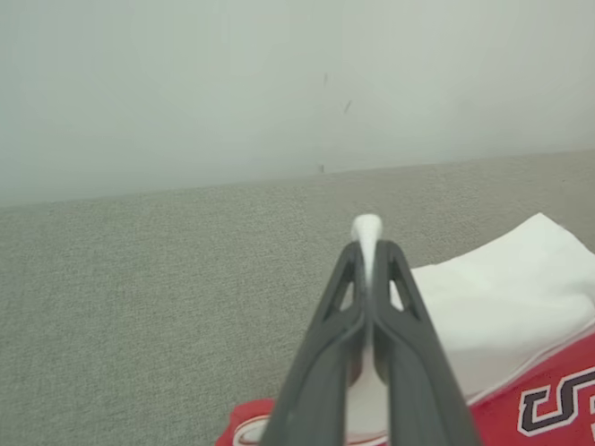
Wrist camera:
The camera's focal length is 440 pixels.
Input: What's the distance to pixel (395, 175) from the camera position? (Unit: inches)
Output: 16.7 inches
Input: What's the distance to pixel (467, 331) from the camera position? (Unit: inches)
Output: 5.3 inches
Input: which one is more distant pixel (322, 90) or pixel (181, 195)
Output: Pixel (322, 90)
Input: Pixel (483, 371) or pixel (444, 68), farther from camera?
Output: Pixel (444, 68)
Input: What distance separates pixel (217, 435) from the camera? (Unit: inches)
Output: 8.2 inches
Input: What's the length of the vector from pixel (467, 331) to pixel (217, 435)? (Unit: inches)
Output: 5.2 inches
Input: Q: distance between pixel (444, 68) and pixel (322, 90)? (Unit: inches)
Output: 6.8 inches
